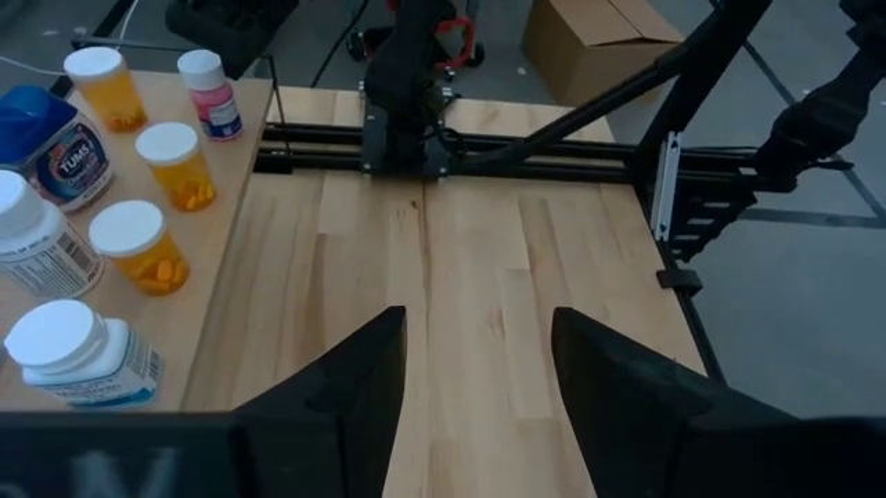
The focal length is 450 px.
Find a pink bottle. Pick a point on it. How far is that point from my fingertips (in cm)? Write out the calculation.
Where the fingertips would meet: pixel (487, 331), depth ≈ 11.0 cm
Pink bottle: pixel (201, 71), depth ≈ 39.4 cm
Forward = object depth - fingertip depth = 39.4 - 11.0 = 28.4 cm
Right of the fingertips ≈ -22.7 cm
Down from the fingertips ≈ -18.1 cm
Distance = √(forward² + right² + down²) = √(28.4² + (-22.7)² + (-18.1)²) = 40.6 cm
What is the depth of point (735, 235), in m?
1.868
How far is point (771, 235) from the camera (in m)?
1.905
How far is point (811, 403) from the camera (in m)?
1.451
